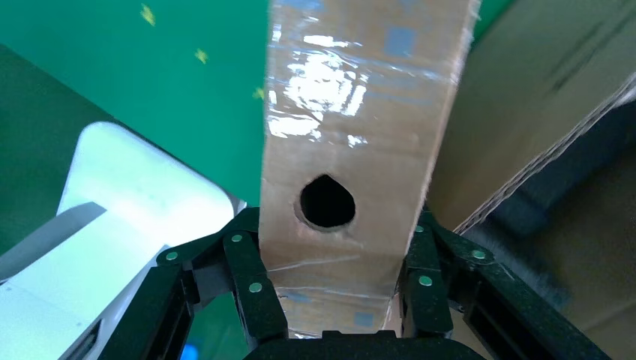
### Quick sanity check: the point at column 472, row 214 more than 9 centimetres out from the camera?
Yes

